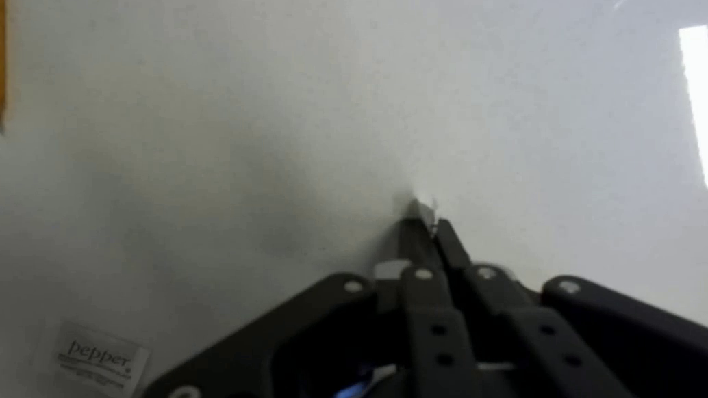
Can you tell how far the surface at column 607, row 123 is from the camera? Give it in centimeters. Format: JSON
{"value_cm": 16.4}
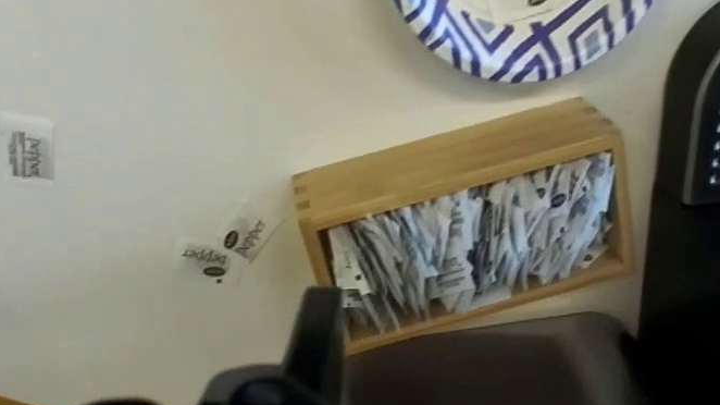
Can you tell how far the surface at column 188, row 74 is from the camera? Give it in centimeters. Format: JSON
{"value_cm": 42.9}
